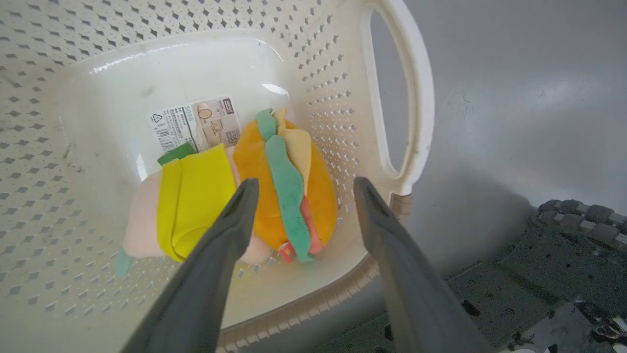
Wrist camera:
The depth at the point at (275, 194) is 15 cm.
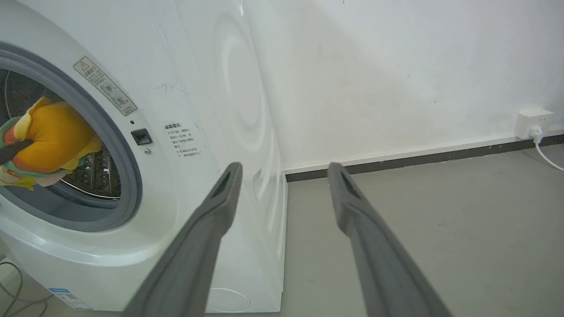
The depth at the point at (194, 41) is 28 cm.
